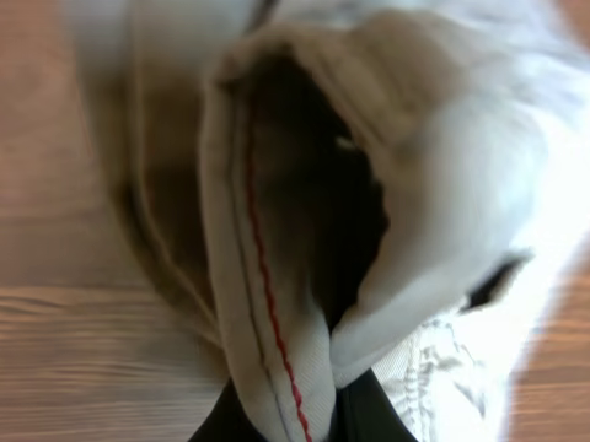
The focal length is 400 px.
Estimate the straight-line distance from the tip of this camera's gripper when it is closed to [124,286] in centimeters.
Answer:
18.0

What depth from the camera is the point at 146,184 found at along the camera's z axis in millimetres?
225

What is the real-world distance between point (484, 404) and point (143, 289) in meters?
0.244

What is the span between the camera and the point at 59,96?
218 millimetres

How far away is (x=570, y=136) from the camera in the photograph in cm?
24.0

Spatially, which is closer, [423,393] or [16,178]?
[16,178]

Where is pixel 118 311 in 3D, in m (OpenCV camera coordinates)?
(-0.106, 0.054, 0.245)

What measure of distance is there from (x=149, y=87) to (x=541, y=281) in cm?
27.3

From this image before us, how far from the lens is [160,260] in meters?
0.237

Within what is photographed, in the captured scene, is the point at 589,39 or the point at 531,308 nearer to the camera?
the point at 589,39

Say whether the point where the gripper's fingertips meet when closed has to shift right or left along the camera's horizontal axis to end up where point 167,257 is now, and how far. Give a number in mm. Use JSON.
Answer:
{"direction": "left", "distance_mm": 76}

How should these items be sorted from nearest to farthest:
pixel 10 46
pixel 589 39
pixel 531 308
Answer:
pixel 10 46 < pixel 589 39 < pixel 531 308

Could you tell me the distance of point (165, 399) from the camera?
0.852 ft

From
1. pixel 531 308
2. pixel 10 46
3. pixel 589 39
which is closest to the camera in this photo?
pixel 10 46

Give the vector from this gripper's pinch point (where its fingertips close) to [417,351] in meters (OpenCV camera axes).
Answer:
(0.075, 0.050, 0.156)

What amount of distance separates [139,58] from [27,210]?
106mm

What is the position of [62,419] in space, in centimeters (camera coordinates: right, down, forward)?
(-14.7, 12.6, 25.7)

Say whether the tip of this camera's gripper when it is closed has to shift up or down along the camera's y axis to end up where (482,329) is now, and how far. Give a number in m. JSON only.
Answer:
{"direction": "down", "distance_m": 0.038}

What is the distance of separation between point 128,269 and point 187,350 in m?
0.063

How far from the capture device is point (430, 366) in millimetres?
256

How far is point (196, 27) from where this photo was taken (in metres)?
0.213

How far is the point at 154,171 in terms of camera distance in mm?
224

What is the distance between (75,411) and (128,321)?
0.234ft

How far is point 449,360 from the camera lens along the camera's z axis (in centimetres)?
25.9

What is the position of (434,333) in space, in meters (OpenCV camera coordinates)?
(0.089, 0.072, 0.250)

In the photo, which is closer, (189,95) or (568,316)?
(189,95)
